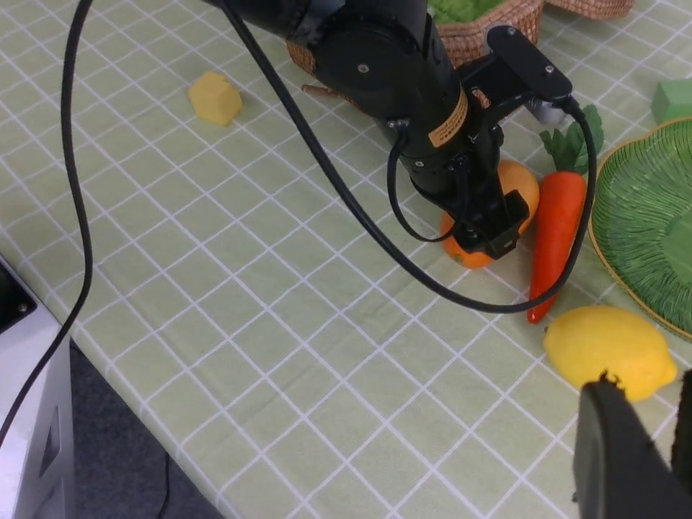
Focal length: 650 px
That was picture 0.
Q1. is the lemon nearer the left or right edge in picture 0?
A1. Right.

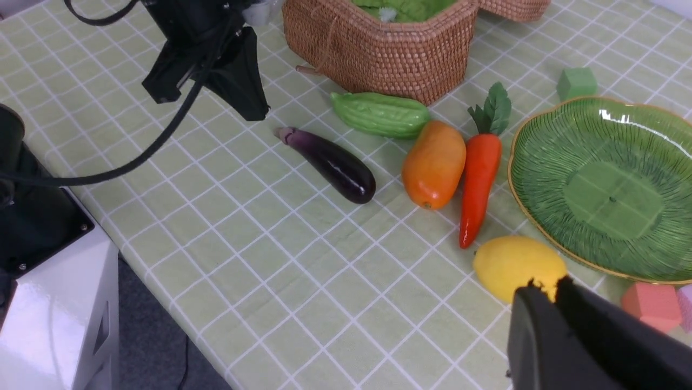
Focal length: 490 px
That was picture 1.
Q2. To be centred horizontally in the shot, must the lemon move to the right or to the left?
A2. Left.

